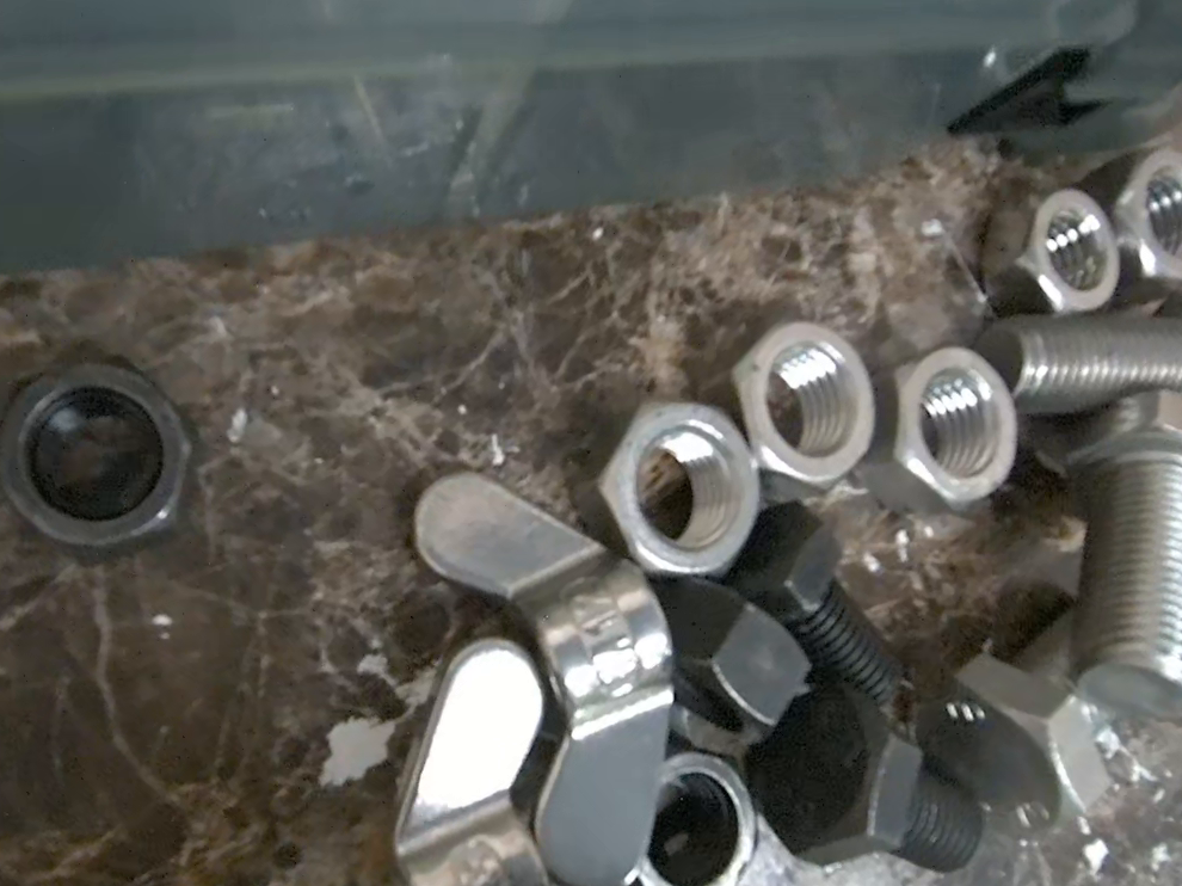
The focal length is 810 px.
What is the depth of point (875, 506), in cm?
13.9
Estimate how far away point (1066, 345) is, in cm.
13.5
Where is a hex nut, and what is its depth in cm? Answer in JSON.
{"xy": [942, 457], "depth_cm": 13.8}
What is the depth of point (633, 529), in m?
0.11
